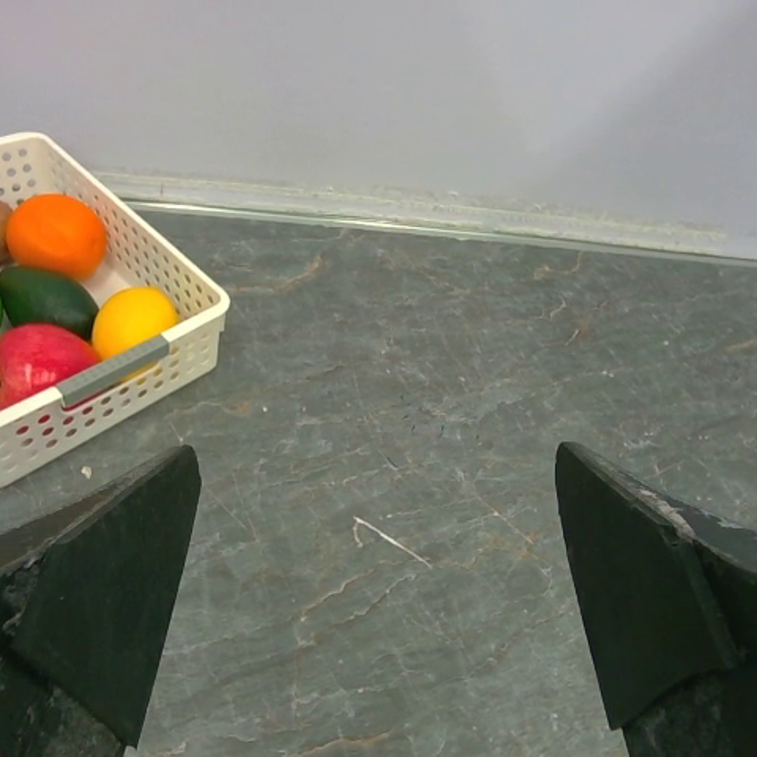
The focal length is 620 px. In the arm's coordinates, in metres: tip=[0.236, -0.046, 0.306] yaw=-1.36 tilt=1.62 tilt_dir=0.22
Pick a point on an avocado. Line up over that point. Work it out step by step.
Avocado: at (35, 295)
Spot straight below the gripper: (281, 738)
Error right in the picture ~ -0.225 m
Error up in the picture ~ 0.285 m
Picture right, in the arm's axes = (cos(yaw), sin(yaw)) = (cos(-1.36), sin(-1.36)) = (0.209, -0.978)
Picture up, in the arm's axes = (-sin(yaw), cos(yaw)) = (0.978, 0.209)
Move = error right * picture right + error up * picture up = -0.225 * (0.209, -0.978) + 0.285 * (0.978, 0.209) = (0.232, 0.280) m
Target = tip + move = (0.236, -0.046) + (0.232, 0.280) = (0.468, 0.234) m
Length of the move = sqrt(0.232**2 + 0.280**2) = 0.364 m
Lined up to begin with (within 0.02 m)? 0.364 >= 0.02, so no
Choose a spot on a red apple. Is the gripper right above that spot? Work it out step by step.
Red apple: at (35, 355)
Spot straight below the gripper: (281, 738)
Error right in the picture ~ -0.195 m
Error up in the picture ~ 0.209 m
Picture right, in the arm's axes = (cos(yaw), sin(yaw)) = (cos(-1.36), sin(-1.36)) = (0.209, -0.978)
Picture up, in the arm's axes = (-sin(yaw), cos(yaw)) = (0.978, 0.209)
Move = error right * picture right + error up * picture up = -0.195 * (0.209, -0.978) + 0.209 * (0.978, 0.209) = (0.164, 0.234) m
Target = tip + move = (0.236, -0.046) + (0.164, 0.234) = (0.400, 0.188) m
Length of the move = sqrt(0.164**2 + 0.234**2) = 0.286 m
Lined up (within 0.02 m)? 0.286 >= 0.02, so no
